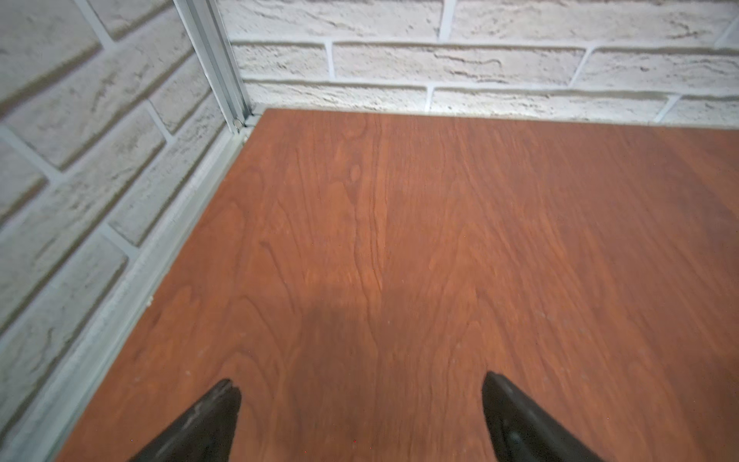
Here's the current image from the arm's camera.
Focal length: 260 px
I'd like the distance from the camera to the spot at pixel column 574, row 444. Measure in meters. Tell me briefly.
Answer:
Roughly 0.061 metres from the viewpoint.
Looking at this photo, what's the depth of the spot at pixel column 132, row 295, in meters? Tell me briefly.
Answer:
About 0.232 metres from the camera.
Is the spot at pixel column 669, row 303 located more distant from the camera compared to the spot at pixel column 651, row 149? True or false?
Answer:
False
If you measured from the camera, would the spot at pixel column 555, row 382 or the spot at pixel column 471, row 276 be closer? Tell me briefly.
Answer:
Should be the spot at pixel column 555, row 382.
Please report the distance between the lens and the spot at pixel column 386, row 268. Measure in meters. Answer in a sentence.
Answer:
It's 0.216 metres away.
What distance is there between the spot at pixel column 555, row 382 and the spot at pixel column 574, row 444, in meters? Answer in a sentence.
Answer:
They're about 0.135 metres apart.
